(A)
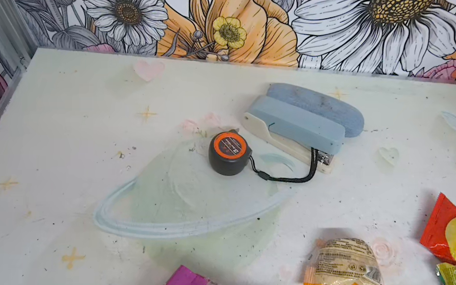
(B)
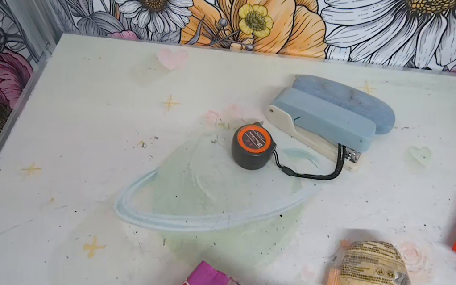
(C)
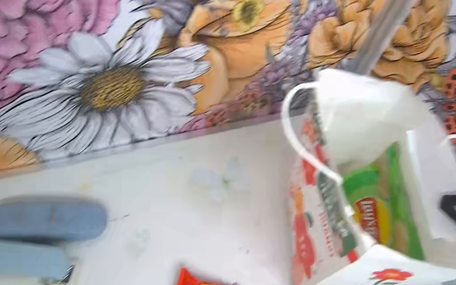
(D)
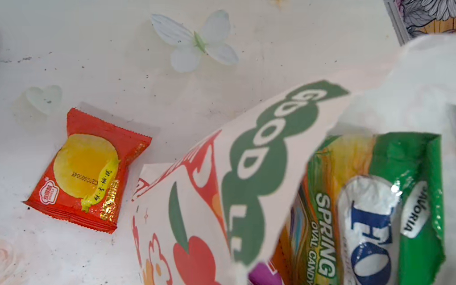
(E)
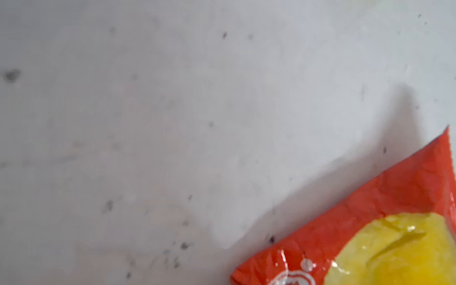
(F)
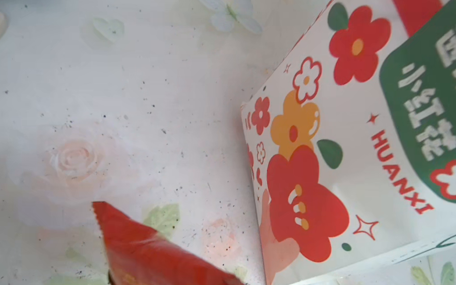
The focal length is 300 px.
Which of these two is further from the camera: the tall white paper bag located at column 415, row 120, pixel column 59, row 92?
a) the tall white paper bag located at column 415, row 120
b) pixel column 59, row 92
b) pixel column 59, row 92
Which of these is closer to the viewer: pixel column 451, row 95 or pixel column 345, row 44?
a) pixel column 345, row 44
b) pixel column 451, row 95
b) pixel column 451, row 95
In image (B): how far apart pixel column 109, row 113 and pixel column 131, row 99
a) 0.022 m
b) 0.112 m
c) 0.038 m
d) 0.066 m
c) 0.038 m
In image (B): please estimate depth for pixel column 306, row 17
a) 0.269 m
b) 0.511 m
b) 0.511 m
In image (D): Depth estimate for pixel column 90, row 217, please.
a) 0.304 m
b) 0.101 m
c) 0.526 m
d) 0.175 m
a) 0.304 m
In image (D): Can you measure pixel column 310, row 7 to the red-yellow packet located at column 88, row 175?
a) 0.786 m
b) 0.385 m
b) 0.385 m
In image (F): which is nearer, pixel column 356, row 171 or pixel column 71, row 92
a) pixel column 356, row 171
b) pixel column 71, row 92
a) pixel column 356, row 171
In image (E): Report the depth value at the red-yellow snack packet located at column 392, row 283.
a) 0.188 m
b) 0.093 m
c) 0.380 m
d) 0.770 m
b) 0.093 m
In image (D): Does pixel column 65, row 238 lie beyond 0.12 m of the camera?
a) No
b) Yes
b) Yes
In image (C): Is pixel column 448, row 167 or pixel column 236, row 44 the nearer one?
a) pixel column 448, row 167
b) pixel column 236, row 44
a) pixel column 448, row 167
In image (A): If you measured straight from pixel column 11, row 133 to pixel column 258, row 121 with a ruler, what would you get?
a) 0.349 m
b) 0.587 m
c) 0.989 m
a) 0.349 m
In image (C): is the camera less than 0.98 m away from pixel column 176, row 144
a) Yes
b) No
a) Yes
